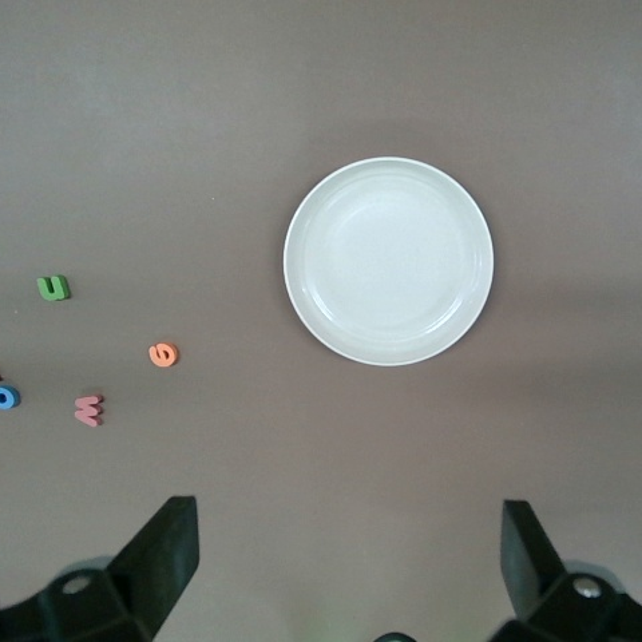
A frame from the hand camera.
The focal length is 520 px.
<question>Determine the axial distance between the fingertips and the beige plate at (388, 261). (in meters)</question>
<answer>0.357 metres from the fingertips.</answer>
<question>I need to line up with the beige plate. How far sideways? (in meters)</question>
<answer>Probably 0.014 metres to the right.</answer>
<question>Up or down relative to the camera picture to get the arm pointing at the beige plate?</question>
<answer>Shift up.</answer>
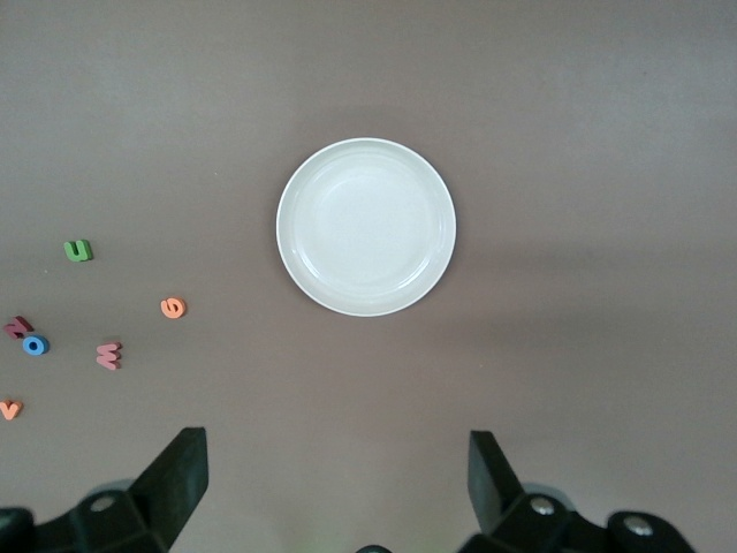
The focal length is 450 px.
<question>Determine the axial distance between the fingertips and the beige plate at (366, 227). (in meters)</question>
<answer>0.360 metres from the fingertips.</answer>
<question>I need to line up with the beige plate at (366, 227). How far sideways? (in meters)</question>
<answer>Probably 0.009 metres to the right.</answer>
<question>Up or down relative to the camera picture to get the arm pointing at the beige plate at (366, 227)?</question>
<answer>Shift up.</answer>
